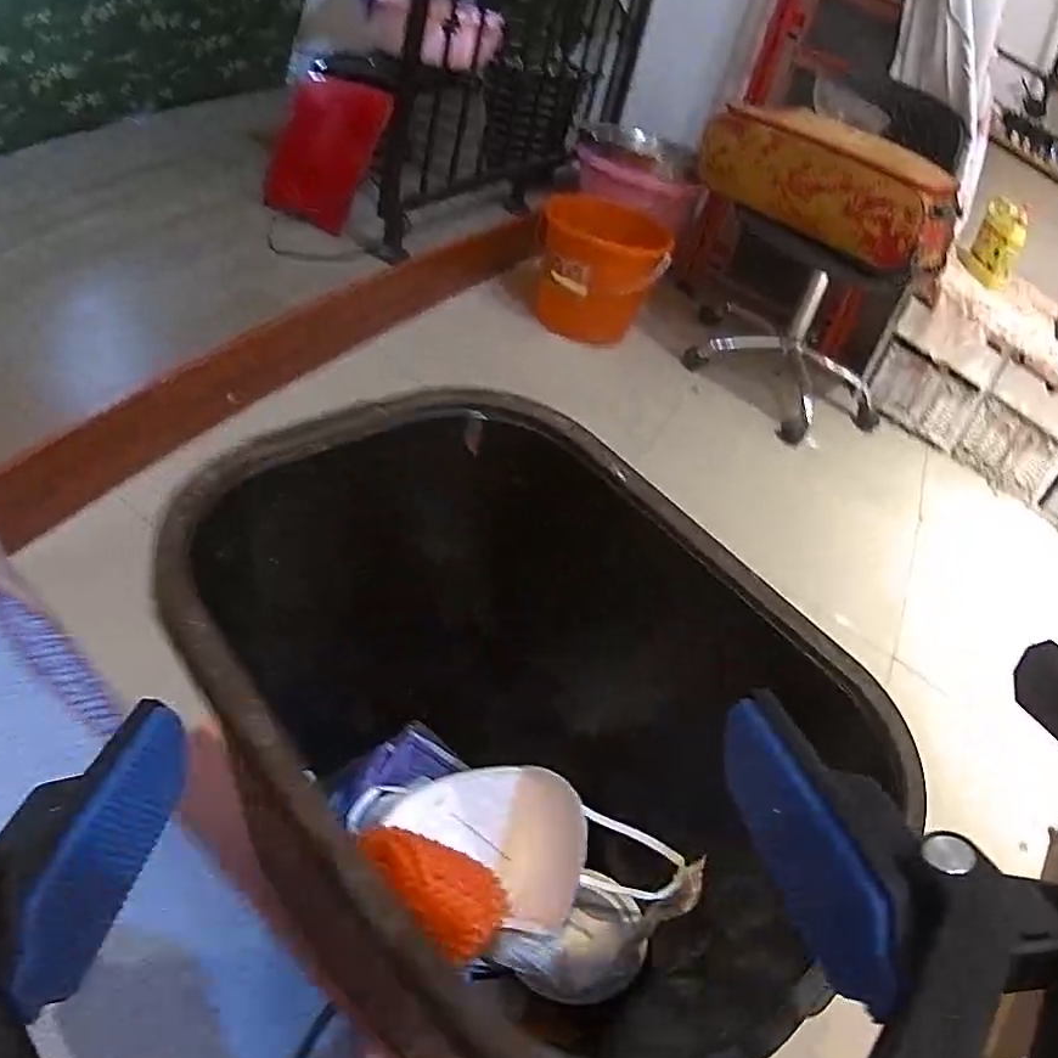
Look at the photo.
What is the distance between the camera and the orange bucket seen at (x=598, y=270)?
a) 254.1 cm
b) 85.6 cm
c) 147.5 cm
c
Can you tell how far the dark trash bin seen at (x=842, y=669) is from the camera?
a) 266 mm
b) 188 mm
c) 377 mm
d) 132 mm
a
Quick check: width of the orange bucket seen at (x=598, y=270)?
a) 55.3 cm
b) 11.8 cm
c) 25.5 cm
c
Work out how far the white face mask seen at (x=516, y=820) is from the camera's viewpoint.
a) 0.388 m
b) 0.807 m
a
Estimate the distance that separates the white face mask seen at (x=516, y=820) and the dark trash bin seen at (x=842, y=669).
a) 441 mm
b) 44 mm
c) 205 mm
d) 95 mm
c
